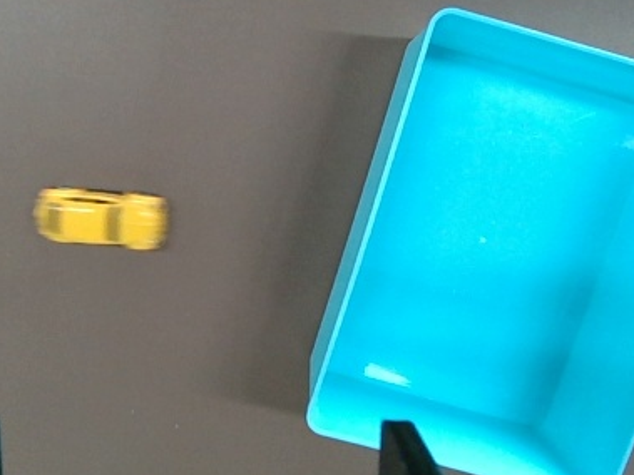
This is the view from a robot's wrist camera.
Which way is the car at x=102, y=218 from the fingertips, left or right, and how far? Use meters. Left by 0.099 m
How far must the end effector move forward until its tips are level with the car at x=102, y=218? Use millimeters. Approximately 381 mm
